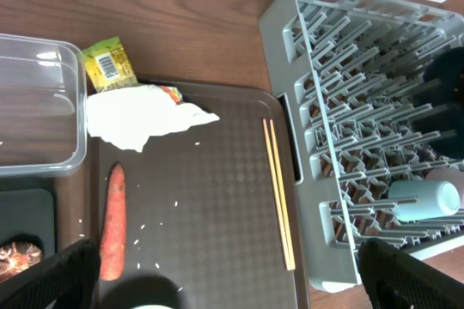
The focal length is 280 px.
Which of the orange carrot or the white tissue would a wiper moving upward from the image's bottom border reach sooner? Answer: the orange carrot
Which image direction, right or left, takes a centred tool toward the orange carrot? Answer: left
